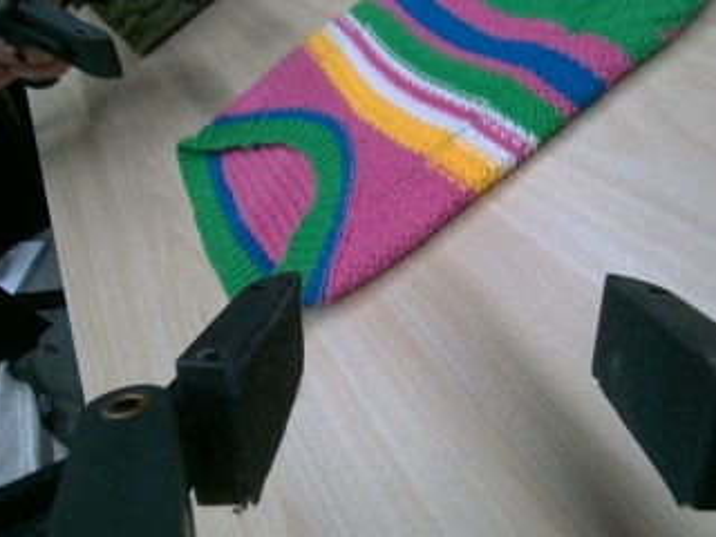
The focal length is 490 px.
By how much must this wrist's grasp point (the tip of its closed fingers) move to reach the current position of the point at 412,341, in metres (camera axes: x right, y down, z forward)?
(0.000, 0.019, 0.057)

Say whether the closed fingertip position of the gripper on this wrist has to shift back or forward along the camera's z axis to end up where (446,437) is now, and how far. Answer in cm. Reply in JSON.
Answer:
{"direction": "forward", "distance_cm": 3.6}

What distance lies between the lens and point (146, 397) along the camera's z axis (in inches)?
2.74

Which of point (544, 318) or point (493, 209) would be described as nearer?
point (544, 318)

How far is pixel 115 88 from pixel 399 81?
0.880 ft

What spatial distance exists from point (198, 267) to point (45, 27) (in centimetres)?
12.7

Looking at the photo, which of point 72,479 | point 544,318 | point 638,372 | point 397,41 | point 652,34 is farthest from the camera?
point 397,41

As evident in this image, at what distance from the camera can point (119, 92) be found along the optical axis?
1.260 feet

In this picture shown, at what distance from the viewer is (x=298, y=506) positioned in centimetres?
15.9

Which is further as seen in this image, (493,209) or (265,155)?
(265,155)

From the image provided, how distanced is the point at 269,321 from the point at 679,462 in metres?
0.068

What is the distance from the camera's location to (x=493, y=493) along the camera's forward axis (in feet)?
0.439

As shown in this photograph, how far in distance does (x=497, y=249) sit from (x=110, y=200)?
24.7 cm

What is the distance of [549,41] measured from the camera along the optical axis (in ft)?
0.627

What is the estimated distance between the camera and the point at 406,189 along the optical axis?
0.629 feet

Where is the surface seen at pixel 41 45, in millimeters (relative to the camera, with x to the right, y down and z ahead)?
(-148, -105, 241)

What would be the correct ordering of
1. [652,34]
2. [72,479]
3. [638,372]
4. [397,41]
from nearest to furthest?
[72,479] < [638,372] < [652,34] < [397,41]

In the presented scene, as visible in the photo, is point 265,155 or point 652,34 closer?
point 652,34

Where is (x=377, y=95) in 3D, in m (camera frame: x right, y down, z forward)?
(0.009, -0.082, 0.231)

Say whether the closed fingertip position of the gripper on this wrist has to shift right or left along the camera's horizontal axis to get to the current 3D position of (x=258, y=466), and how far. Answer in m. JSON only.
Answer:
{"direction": "left", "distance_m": 0.034}

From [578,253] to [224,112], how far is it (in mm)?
211

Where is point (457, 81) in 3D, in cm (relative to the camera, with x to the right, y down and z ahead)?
(4.3, -8.1, 20.8)

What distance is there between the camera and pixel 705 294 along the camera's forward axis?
131 millimetres

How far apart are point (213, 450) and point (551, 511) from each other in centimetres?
9.8

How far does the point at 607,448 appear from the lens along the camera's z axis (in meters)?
0.125

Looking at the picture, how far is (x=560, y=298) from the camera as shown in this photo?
0.495ft

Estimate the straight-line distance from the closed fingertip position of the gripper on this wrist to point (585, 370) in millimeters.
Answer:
59
